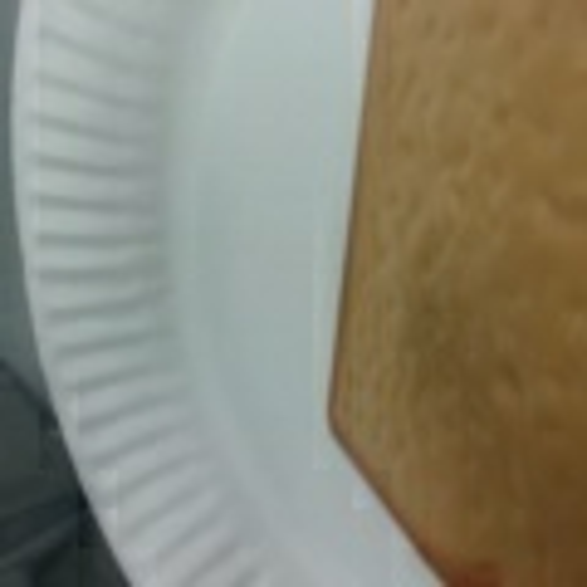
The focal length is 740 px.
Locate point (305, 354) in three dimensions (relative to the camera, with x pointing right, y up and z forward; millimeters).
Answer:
(-2, -8, 155)

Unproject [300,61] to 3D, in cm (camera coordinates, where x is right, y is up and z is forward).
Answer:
(-0.3, 4.9, 14.3)

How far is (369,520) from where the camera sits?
0.499 feet

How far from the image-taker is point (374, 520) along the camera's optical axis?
15.2cm

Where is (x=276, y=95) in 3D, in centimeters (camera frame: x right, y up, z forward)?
(-0.8, 4.4, 14.8)

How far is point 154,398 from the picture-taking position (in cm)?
17.4

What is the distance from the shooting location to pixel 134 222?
0.168 meters

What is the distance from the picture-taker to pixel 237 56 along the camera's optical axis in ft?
0.492

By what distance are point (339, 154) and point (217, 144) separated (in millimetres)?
30

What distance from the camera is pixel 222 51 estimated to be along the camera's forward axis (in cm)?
15.1

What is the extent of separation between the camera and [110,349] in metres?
0.175

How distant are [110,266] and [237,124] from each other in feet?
0.149

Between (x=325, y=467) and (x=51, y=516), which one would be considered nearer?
(x=325, y=467)

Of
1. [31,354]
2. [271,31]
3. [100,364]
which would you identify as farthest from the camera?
[31,354]

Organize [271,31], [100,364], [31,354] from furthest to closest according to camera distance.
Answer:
1. [31,354]
2. [100,364]
3. [271,31]

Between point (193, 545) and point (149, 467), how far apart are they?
0.021 metres

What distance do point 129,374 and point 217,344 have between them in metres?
0.024

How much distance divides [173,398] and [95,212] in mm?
46

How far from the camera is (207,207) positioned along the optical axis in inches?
6.41

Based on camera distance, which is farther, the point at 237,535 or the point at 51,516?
the point at 51,516

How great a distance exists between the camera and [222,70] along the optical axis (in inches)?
5.99

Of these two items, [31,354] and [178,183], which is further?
[31,354]
